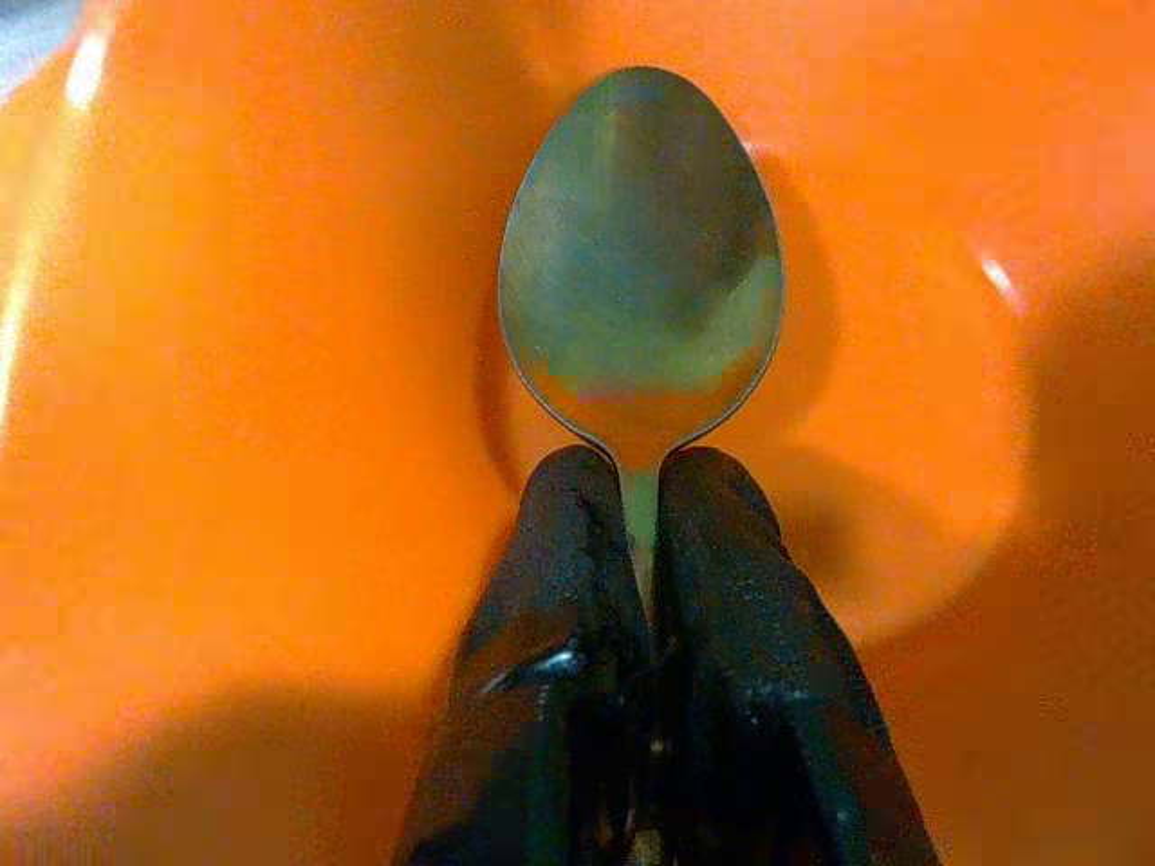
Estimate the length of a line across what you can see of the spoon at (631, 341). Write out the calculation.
Real span ≈ 4.1 cm
Edges: (500, 286), (749, 391)
Span in pixels = √((749 − 500)² + (391 − 286)²) = 270 px
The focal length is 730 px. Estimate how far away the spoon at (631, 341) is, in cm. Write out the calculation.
Distance = focal length × real span ÷ span in pixels = 730 × 4.1 ÷ 270 = 11.1 cm
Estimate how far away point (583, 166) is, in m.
0.107
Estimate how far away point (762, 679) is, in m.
0.060
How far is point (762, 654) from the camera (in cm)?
6.1
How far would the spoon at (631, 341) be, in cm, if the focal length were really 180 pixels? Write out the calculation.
Distance = focal length × real span ÷ span in pixels = 180 × 4.1 ÷ 270 = 2.7 cm
